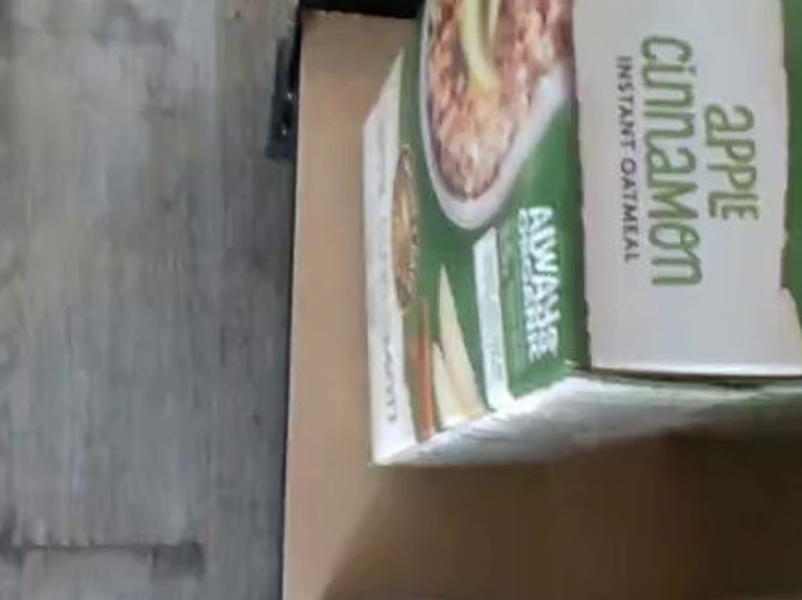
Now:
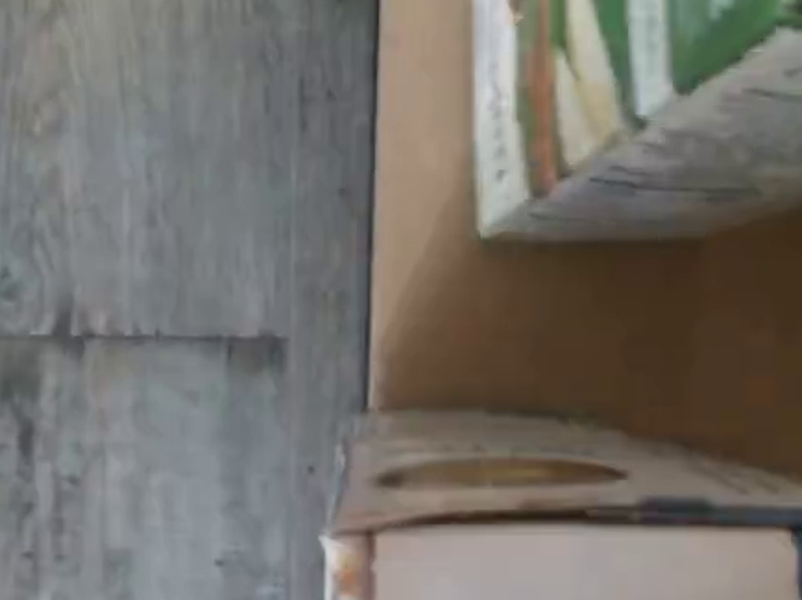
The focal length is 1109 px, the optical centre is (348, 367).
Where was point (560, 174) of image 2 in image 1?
[438, 429]
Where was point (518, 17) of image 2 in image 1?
[404, 311]
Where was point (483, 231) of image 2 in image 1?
[379, 460]
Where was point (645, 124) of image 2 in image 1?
[495, 410]
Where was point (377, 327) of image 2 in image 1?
[291, 539]
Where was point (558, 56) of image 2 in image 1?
[435, 350]
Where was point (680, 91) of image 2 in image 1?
[515, 397]
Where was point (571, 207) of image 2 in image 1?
[448, 449]
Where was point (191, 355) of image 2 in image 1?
[121, 562]
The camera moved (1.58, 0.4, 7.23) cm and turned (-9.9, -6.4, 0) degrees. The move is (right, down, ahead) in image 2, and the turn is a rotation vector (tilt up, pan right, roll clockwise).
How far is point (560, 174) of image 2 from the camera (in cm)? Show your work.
Same point in image 1: (438, 429)
Lens distortion: small
Corrected for the turn = (438, 429) rotated by (9.9, 6.4, 0) degrees = (566, 236)
Parallax in y = 236 - 174 = 62 px
Pixels from centre = 236 - 367 = -131 px
Depth = (focal length × move down - pixels from centre × move ahead) / parallax = (1109 × 0.4 - (-131) × 7.23) / 62 = (443.6 - (-947.13)) / 62 = 1390.73 / 62 = 22.4 cm
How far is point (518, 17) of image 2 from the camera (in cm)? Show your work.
Same point in image 1: (404, 311)
Lens distortion: small
Corrected for the turn = (404, 311) rotated by (9.9, 6.4, 0) degrees = (533, 113)
Parallax in y = 113 - 17 = 96 px
Pixels from centre = 113 - 367 = -254 px
Depth = (focal length × move down - pixels from centre × move ahead) / parallax = (1109 × 0.4 - (-254) × 7.23) / 96 = (443.6 - (-1836.42)) / 96 = 2280.02 / 96 = 23.8 cm
